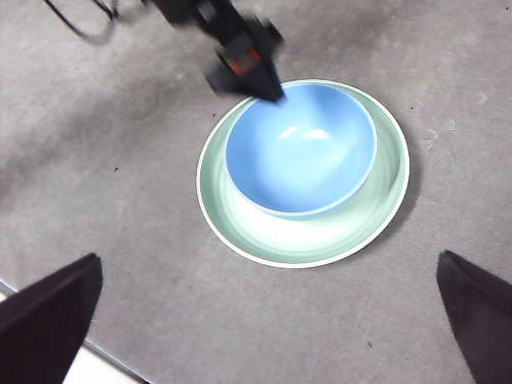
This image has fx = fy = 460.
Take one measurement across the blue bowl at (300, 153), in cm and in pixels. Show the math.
Physical size ~ 13.3 cm
Edge pixels: (235, 184), (368, 115)
Size in the image = sqrt((368 - 235)**2 + (184 - 115)**2) = 150 px
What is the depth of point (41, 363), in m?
0.10
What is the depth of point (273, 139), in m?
0.47
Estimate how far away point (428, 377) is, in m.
0.34
